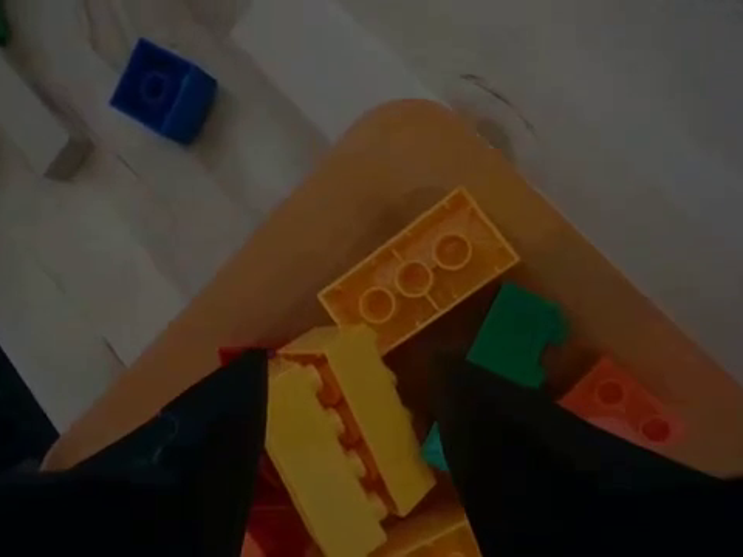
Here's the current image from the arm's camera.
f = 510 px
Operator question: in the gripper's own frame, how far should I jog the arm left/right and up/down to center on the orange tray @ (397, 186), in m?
right by 0.025, up by 0.020

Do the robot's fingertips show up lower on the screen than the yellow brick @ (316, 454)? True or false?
False.

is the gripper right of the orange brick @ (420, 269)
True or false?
False.

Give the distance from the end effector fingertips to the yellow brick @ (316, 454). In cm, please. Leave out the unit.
5.9

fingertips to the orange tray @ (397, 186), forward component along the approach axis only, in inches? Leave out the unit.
4.2

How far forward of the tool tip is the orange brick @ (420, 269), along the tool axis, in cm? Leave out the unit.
7.2

